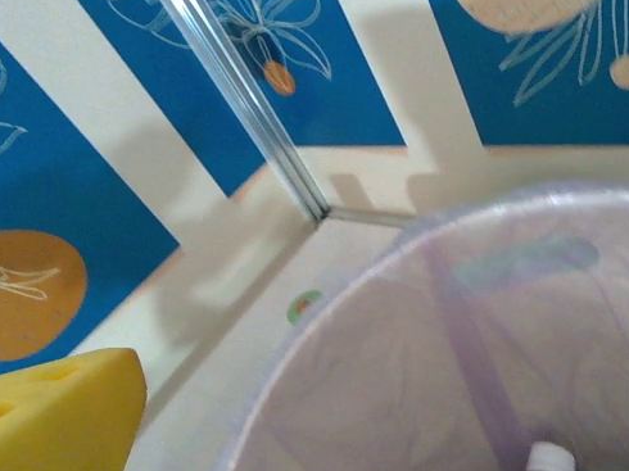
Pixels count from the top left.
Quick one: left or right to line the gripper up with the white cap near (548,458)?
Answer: right
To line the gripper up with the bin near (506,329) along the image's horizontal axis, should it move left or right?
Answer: right
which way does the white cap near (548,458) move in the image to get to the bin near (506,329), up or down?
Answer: up
